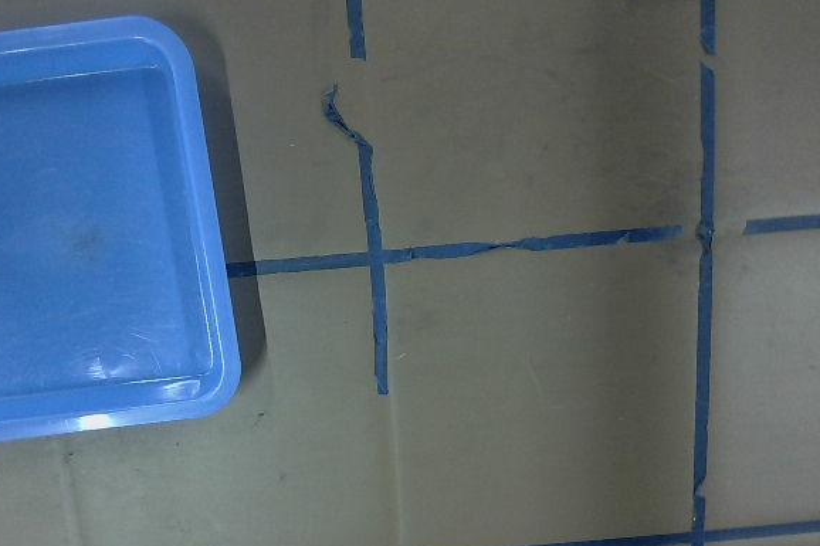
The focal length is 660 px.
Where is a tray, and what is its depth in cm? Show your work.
Location: (56, 244)
Endpoints: (31, 29), (79, 432)
Apparent span = sqrt((79 - 31)^2 + (432 - 29)^2) = 406 px
Real span: about 26.5 cm
Distance from the camera = focal length * real span / apparent span = 660 * 26.5 / 406 = 43.1 cm
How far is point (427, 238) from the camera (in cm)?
46.6
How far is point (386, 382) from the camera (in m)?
0.486
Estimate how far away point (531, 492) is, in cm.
50.5
